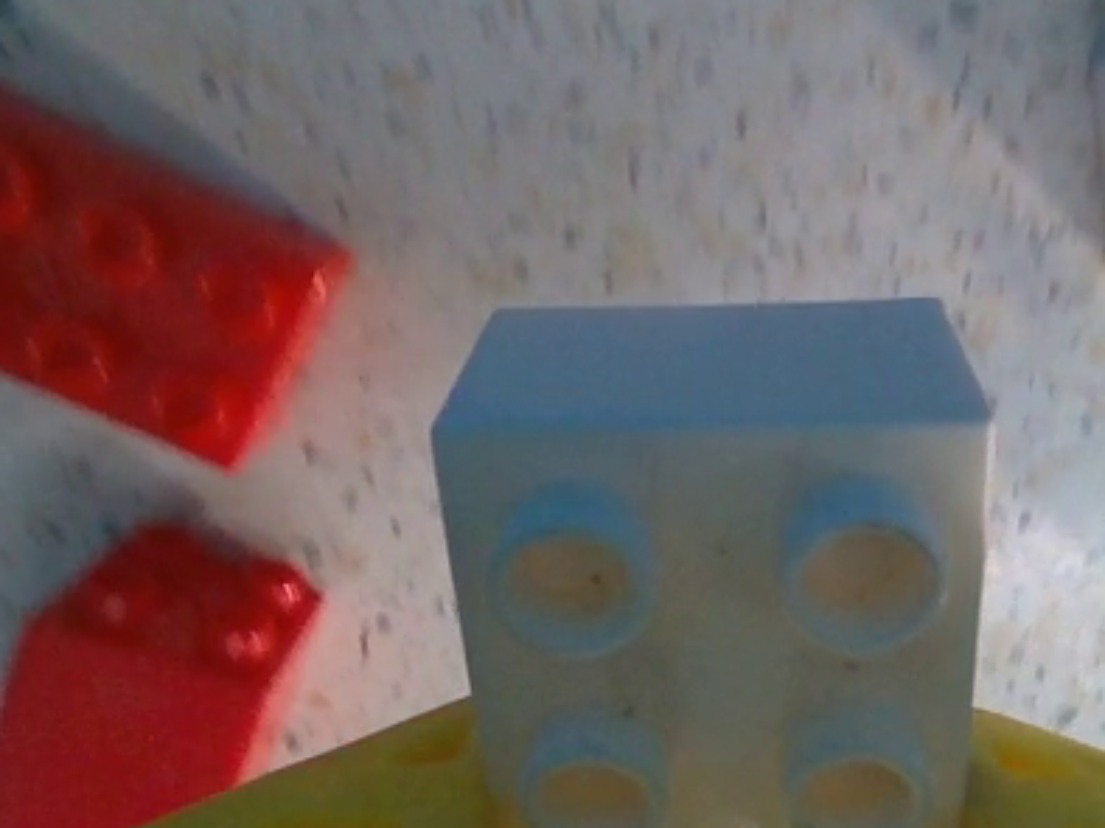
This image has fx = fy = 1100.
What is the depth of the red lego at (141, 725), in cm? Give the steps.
True size: about 3.2 cm
Endpoints: (6, 681), (254, 762)
Size in pixels = sqrt((254 - 6)^2 + (762 - 681)^2) = 261 px
Depth = focal length * true size / size in pixels = 1100 * 3.2 / 261 = 13.5 cm
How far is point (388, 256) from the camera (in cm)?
16.1
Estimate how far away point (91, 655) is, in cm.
13.7
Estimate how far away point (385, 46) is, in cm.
15.5
